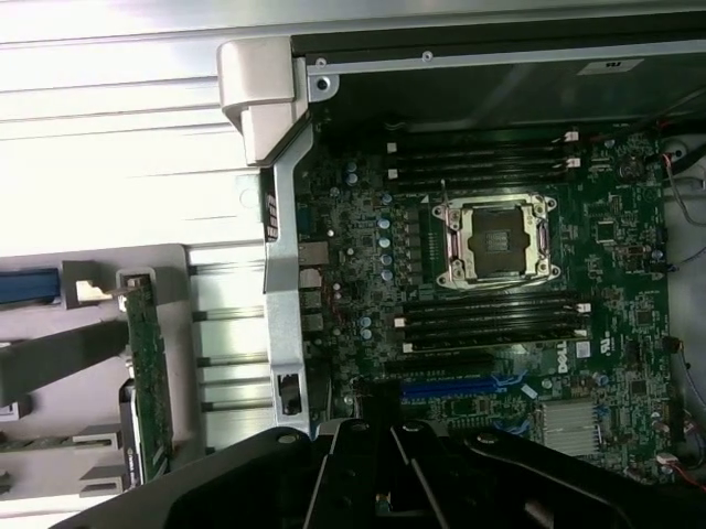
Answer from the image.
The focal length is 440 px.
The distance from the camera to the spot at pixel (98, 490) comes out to 34.6cm.
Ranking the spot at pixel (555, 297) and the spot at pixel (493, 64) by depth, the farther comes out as the spot at pixel (555, 297).
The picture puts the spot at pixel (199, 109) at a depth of 36.4cm.
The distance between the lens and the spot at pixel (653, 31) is 20.4cm.
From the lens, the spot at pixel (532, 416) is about 36.0cm away.
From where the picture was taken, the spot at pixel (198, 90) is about 36.3cm away.
